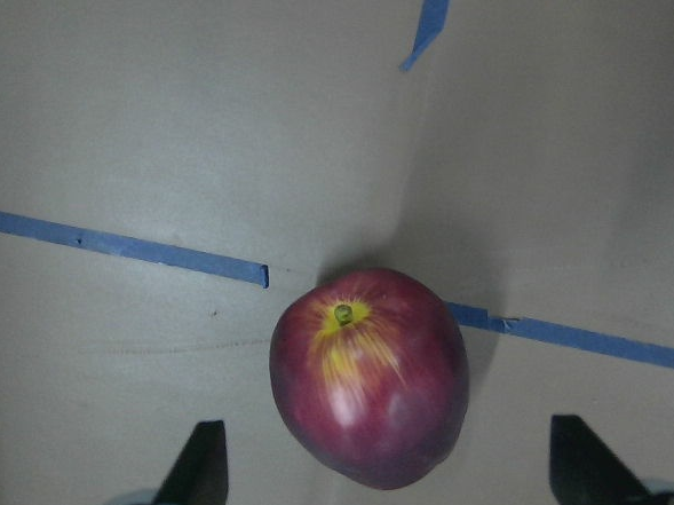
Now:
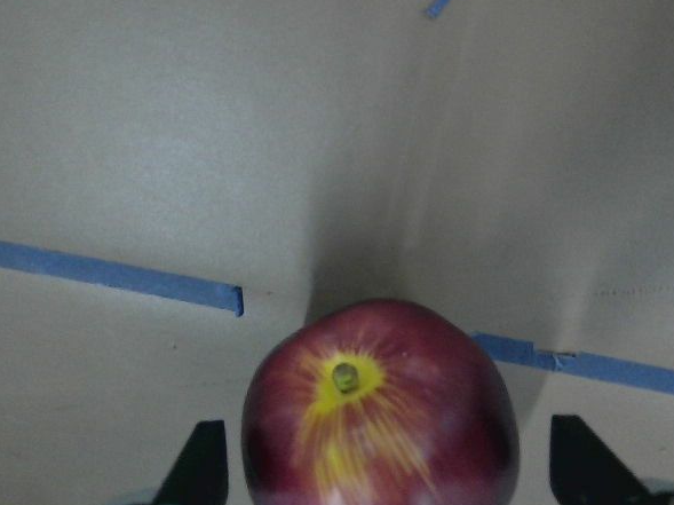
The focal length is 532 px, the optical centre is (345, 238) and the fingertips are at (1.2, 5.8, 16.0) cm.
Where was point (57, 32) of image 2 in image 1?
[141, 79]
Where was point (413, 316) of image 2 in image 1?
[392, 274]
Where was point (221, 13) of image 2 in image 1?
[259, 66]
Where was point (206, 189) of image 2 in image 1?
[245, 191]
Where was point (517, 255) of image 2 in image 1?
[471, 242]
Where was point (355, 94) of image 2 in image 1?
[352, 124]
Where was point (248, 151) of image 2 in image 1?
[276, 163]
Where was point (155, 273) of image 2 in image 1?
[203, 254]
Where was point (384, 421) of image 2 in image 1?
[369, 334]
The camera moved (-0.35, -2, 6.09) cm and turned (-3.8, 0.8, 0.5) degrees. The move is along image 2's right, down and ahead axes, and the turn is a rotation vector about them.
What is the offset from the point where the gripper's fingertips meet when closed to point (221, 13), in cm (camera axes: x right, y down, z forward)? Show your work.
Match in image 1: (259, 66)
Lens distortion: small
Corrected for the turn = (259, 66) rotated by (3.8, -0.8, -0.5) degrees = (247, 26)
Shift in x = 247 - 221 = 26 px
Pixels from centre = 247 - 345 = -98 px
Depth = (focal length * move right - pixels from centre * move ahead) / shift = (532 * (-0.35) - (-98) * 6.09) / 26 = (-186.2 - (-596.82)) / 26 = 410.62 / 26 = 15.8 cm
Right of the camera = (x - centre x) * depth / focal length = (221 - 345) * 15.8 / 532 = -3.7 cm
Down from the camera = (y - centre y) * depth / focal length = (13 - 238) * 15.8 / 532 = -6.7 cm
From the fingertips = (right, down, depth) - fingertips = (-3.7, -6.7, 15.8) - (1.2, 5.8, 16.0) = (-4.9, -12.5, -0.2) cm
Would closing now pinch that exact spot? no
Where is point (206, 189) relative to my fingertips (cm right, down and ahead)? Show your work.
Match in image 1: (245, 191)
Lens distortion: small
Corrected for the turn = (245, 191) rotated by (3.8, -0.8, -0.5) degrees = (236, 156)
Shift in y = 156 - 189 = -33 px
Pixels from centre = 156 - 238 = -82 px
Depth = (focal length * move down - pixels from centre * move ahead) / shift = (532 * (-2) - (-82) * 6.09) / (-33) = (-1064 - (-499.38)) / (-33) = -564.62 / (-33) = 17.1 cm
Right of the camera = (x - centre x) * depth / focal length = (206 - 345) * 17.1 / 532 = -4.5 cm
Down from the camera = (y - centre y) * depth / focal length = (189 - 238) * 17.1 / 532 = -1.6 cm
From the fingertips = (right, down, depth) - fingertips = (-4.5, -1.6, 17.1) - (1.2, 5.8, 16.0) = (-5.7, -7.4, 1.1) cm
Would closing now pinch that exact spot? no
